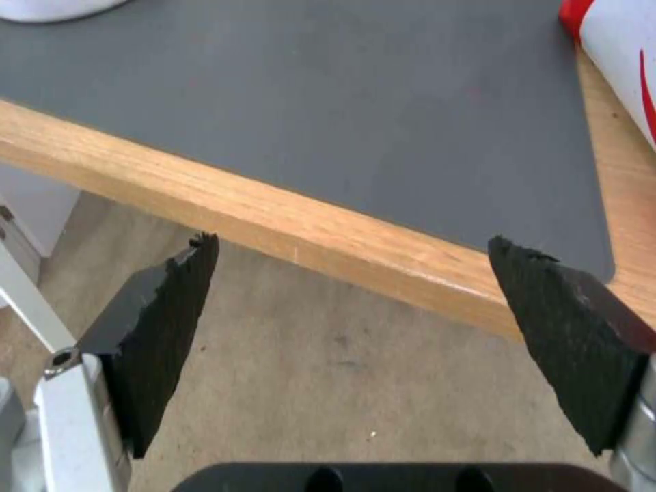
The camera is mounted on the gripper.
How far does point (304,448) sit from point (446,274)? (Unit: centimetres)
About 78.6 centimetres
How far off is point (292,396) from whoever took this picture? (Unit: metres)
About 0.952 metres
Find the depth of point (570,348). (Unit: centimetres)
About 9.0 centimetres
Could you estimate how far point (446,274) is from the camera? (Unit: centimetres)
About 22.0 centimetres
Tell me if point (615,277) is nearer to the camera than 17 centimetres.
Nope
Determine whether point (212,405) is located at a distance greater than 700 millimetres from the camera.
Yep
